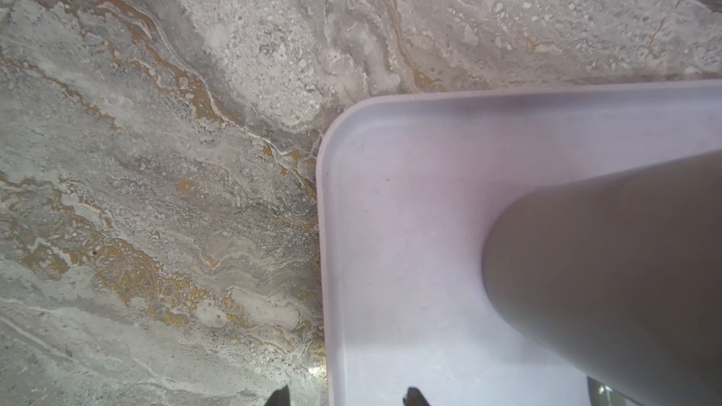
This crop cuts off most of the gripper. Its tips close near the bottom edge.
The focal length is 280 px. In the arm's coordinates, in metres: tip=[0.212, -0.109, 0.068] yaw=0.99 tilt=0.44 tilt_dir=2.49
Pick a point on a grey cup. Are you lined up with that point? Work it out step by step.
Grey cup: at (623, 278)
Spot straight below the gripper: (341, 340)
Error right in the picture ≈ 0.074 m
Error up in the picture ≈ 0.042 m
Picture right, in the arm's axes = (cos(yaw), sin(yaw)) = (cos(0.99), sin(0.99)) = (0.549, 0.836)
Picture up, in the arm's axes = (-sin(yaw), cos(yaw)) = (-0.836, 0.549)
Move = error right × picture right + error up × picture up = 0.074 × (0.549, 0.836) + 0.042 × (-0.836, 0.549) = (0.006, 0.085) m
New position = tip + move = (0.212, -0.109) + (0.006, 0.085) = (0.218, -0.024) m
Distance to move = √(0.006² + 0.085²) = 0.085 m
Lined up (within 0.02 m)? 0.085 ≥ 0.02, so no
